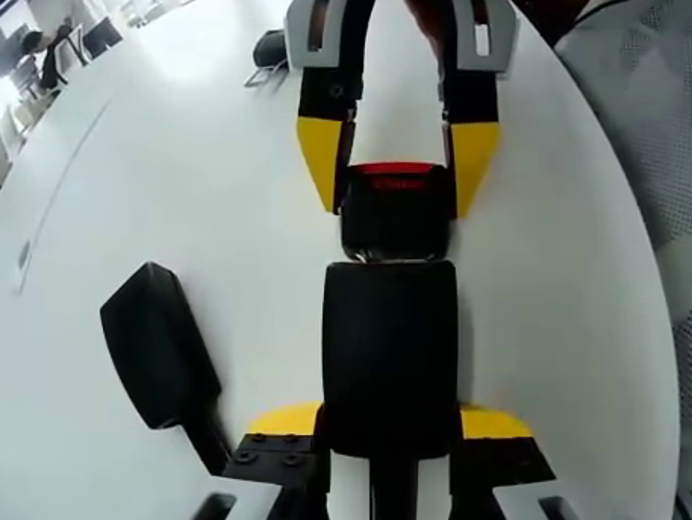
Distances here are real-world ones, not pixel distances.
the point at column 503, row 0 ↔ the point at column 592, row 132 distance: 14.0 cm
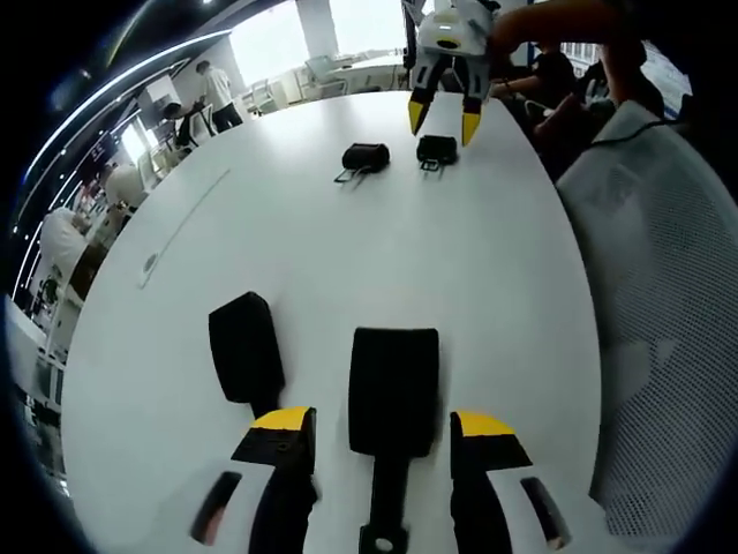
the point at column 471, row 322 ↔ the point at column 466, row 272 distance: 4.4 cm
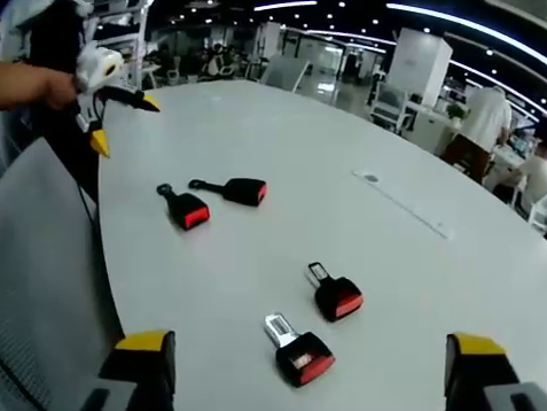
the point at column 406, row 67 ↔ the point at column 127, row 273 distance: 585.8 cm
